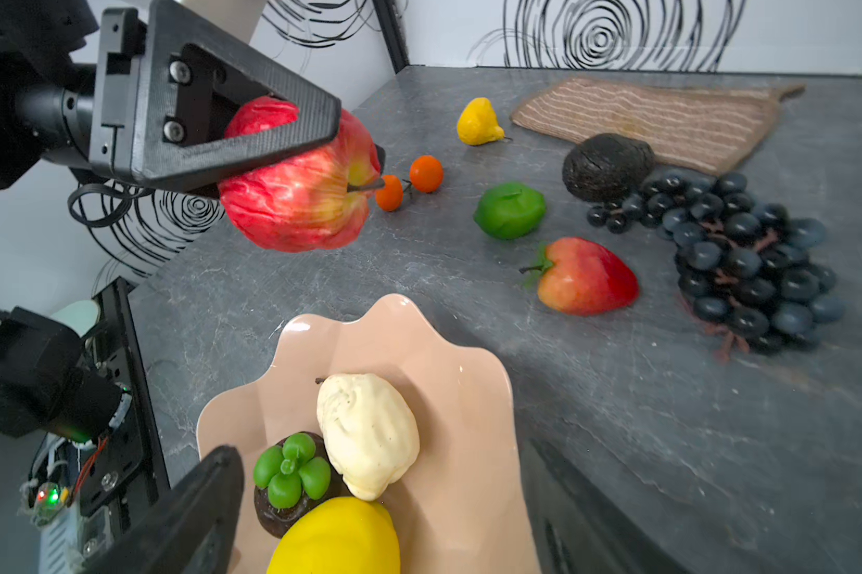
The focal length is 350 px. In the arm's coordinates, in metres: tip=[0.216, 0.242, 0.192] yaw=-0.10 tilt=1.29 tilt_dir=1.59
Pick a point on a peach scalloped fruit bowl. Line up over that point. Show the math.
Peach scalloped fruit bowl: at (455, 504)
Going straight down, the gripper lands at: (477, 553)
Gap right in the image ~ -0.011 m
Gap up in the image ~ 0.026 m
Image right, in the arm's axes = (cos(yaw), sin(yaw)) = (cos(-0.10), sin(-0.10)) = (0.995, -0.100)
Image up, in the arm's axes = (-sin(yaw), cos(yaw)) = (0.100, 0.995)
Move = gap right * image right + gap up * image up = -0.011 * (0.995, -0.100) + 0.026 * (0.100, 0.995) = (-0.008, 0.027) m
Goal = tip + move = (0.216, 0.242) + (-0.008, 0.027) = (0.208, 0.269) m
Length of the move = sqrt((-0.008)**2 + 0.027**2) = 0.028 m
Lined up to begin with (within 0.02 m)? 0.028 >= 0.02, so no
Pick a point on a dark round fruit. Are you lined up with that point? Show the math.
Dark round fruit: at (747, 322)
Going straight down, the gripper lands at: (477, 553)
Gap right in the image ~ 0.189 m
Gap up in the image ~ 0.097 m
Image right, in the arm's axes = (cos(yaw), sin(yaw)) = (cos(-0.10), sin(-0.10)) = (0.995, -0.100)
Image up, in the arm's axes = (-sin(yaw), cos(yaw)) = (0.100, 0.995)
Move = gap right * image right + gap up * image up = 0.189 * (0.995, -0.100) + 0.097 * (0.100, 0.995) = (0.198, 0.078) m
Goal = tip + move = (0.216, 0.242) + (0.198, 0.078) = (0.414, 0.320) m
Length of the move = sqrt(0.198**2 + 0.078**2) = 0.213 m
Lined up (within 0.02 m)? 0.213 >= 0.02, so no
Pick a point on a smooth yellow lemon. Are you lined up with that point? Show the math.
Smooth yellow lemon: at (344, 540)
Going straight down, the gripper lands at: (477, 553)
Gap right in the image ~ -0.067 m
Gap up in the image ~ 0.005 m
Image right, in the arm's axes = (cos(yaw), sin(yaw)) = (cos(-0.10), sin(-0.10)) = (0.995, -0.100)
Image up, in the arm's axes = (-sin(yaw), cos(yaw)) = (0.100, 0.995)
Move = gap right * image right + gap up * image up = -0.067 * (0.995, -0.100) + 0.005 * (0.100, 0.995) = (-0.066, 0.012) m
Goal = tip + move = (0.216, 0.242) + (-0.066, 0.012) = (0.150, 0.254) m
Length of the move = sqrt((-0.066)**2 + 0.012**2) = 0.067 m
Lined up (within 0.02 m)? 0.067 >= 0.02, so no
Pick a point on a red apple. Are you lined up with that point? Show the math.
Red apple: at (587, 285)
Going straight down, the gripper lands at: (477, 553)
Gap right in the image ~ 0.113 m
Gap up in the image ~ 0.140 m
Image right, in the arm's axes = (cos(yaw), sin(yaw)) = (cos(-0.10), sin(-0.10)) = (0.995, -0.100)
Image up, in the arm's axes = (-sin(yaw), cos(yaw)) = (0.100, 0.995)
Move = gap right * image right + gap up * image up = 0.113 * (0.995, -0.100) + 0.140 * (0.100, 0.995) = (0.126, 0.128) m
Goal = tip + move = (0.216, 0.242) + (0.126, 0.128) = (0.342, 0.370) m
Length of the move = sqrt(0.126**2 + 0.128**2) = 0.180 m
Lined up (within 0.02 m)? 0.180 >= 0.02, so no
